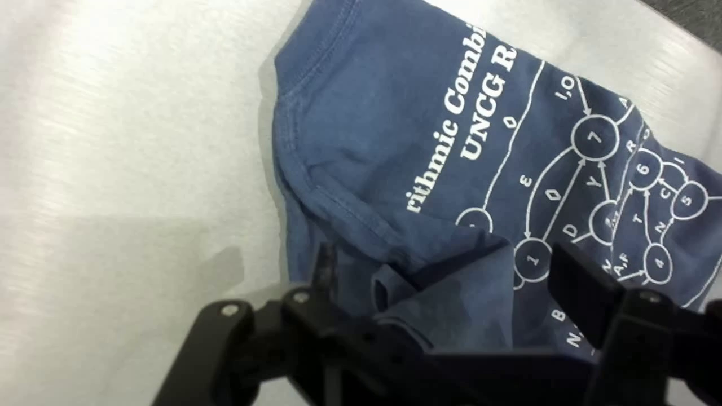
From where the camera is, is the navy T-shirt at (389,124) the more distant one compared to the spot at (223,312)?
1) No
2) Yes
2
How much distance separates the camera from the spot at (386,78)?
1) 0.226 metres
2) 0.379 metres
1
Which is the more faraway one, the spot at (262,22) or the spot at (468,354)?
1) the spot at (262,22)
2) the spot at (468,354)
1
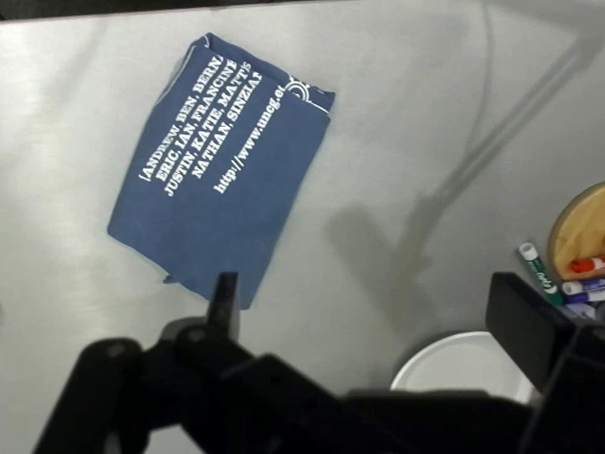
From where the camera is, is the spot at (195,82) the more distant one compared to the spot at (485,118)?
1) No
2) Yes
1
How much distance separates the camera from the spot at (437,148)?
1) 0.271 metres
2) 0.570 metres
2
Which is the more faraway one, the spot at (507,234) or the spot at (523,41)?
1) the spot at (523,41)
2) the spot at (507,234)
2
